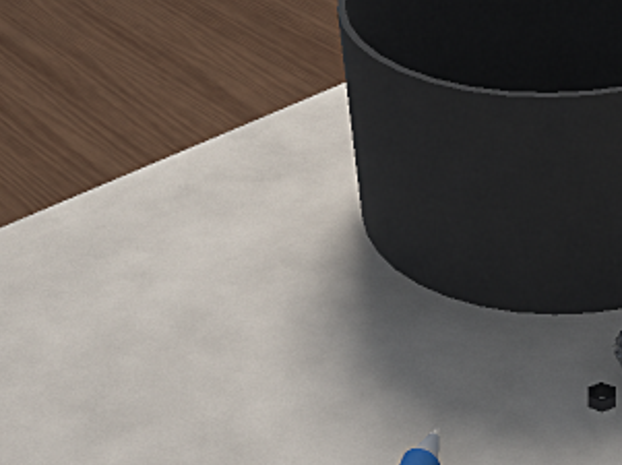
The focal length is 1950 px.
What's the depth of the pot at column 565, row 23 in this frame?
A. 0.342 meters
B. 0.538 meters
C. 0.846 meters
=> C.
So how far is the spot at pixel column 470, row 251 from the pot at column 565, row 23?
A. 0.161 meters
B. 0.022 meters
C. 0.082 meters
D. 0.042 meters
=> A.
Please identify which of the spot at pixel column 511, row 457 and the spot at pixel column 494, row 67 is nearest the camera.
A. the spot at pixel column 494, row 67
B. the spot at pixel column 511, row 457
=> B.
